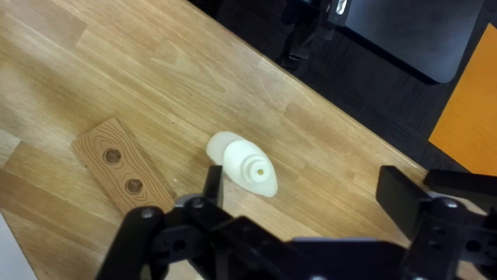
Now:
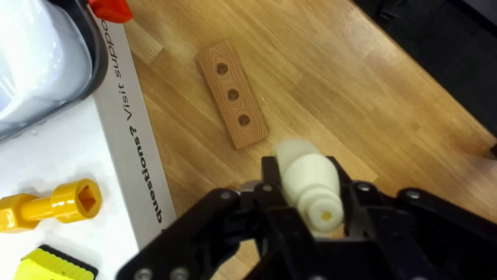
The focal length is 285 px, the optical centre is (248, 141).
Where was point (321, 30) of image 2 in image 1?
[230, 88]
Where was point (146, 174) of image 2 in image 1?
out of view
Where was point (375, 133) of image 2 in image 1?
[312, 191]
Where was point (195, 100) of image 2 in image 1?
[82, 202]
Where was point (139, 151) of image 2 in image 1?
out of view
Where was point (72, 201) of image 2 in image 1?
out of view
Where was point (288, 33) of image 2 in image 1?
[191, 97]
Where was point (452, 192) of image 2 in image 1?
[400, 234]
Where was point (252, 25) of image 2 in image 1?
[144, 93]
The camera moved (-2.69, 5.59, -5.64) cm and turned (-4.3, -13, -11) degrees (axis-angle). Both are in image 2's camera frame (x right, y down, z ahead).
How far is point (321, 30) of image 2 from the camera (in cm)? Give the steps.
Match in image 1: (230, 88)
Lens distortion: small
Corrected for the turn = (230, 88) rotated by (4.3, 13, 11) degrees = (308, 68)
Disparity in y = 68 − 30 = 38 px
Pixels from centre = 68 − 141 = -73 px
Depth = (focal length × move down − pixels from centre × move ahead) ÷ disparity = (285 × 5.59 − (-73) × (-5.64)) ÷ 38 = (1593.15 − 411.72) ÷ 38 = 1181.43 ÷ 38 = 31.1 cm
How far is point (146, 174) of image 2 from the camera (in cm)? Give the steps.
Match in image 1: out of view, so can't triangulate
Depth ≈ 28.6 cm
